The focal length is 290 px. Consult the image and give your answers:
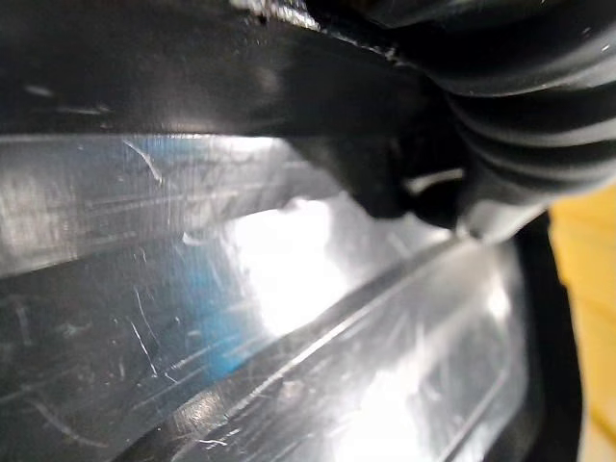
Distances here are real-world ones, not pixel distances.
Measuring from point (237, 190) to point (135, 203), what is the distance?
0.02 m

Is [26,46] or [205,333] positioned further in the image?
[205,333]

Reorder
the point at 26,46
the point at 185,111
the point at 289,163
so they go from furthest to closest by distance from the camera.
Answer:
the point at 289,163, the point at 185,111, the point at 26,46

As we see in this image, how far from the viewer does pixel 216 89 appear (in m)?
0.06

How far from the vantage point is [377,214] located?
106mm

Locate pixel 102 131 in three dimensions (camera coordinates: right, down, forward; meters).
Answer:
(-0.045, -0.023, 0.060)

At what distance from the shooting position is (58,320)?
0.179ft

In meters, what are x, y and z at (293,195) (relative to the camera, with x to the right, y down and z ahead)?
(-0.007, -0.013, 0.086)

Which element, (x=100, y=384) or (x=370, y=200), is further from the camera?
(x=370, y=200)

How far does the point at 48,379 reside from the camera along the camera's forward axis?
0.174 ft

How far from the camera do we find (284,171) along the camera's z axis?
0.279ft

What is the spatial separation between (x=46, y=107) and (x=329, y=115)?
61 millimetres

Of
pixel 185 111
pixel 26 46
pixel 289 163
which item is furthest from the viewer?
pixel 289 163

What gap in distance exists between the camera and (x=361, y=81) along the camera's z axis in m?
0.07

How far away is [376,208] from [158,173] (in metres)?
0.07

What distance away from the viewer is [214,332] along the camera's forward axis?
2.78 inches

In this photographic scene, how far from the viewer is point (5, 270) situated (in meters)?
0.05

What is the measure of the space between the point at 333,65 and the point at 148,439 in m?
0.09

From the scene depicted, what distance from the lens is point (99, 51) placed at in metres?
0.05

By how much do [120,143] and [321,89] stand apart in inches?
1.81

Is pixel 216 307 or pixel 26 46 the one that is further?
pixel 216 307

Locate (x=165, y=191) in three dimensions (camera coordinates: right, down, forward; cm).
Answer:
(-3.5, -1.1, 6.6)
